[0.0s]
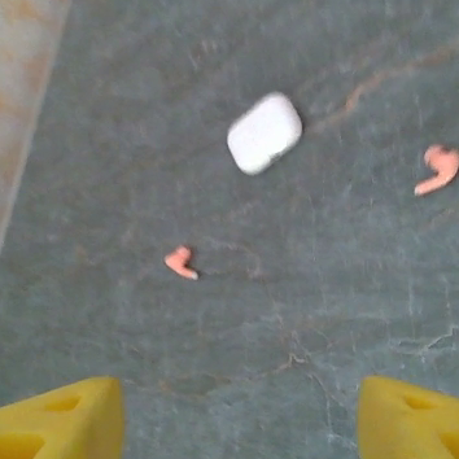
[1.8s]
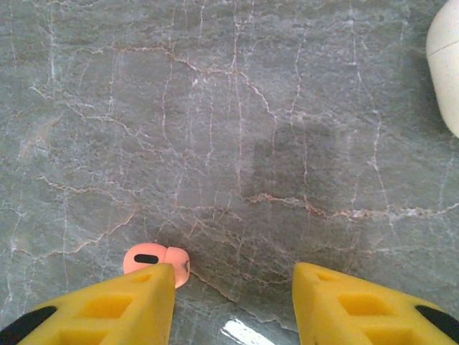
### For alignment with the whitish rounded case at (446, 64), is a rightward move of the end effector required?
yes

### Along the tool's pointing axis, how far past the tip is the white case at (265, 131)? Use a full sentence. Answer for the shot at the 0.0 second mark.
Along the gripper's pointing direction, the white case at (265, 131) lies ahead of the fingertips by 29.2 centimeters.

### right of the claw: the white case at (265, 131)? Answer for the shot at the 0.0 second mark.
yes

